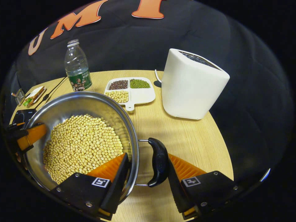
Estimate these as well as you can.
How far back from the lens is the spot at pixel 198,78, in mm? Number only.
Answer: 149
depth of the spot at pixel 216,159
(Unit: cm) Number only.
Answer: 14.8
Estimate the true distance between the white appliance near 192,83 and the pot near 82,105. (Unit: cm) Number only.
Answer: 21.2
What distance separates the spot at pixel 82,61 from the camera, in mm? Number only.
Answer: 164
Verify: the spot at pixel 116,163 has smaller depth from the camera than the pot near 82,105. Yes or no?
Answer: Yes
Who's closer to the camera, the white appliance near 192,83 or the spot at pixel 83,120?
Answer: white appliance near 192,83
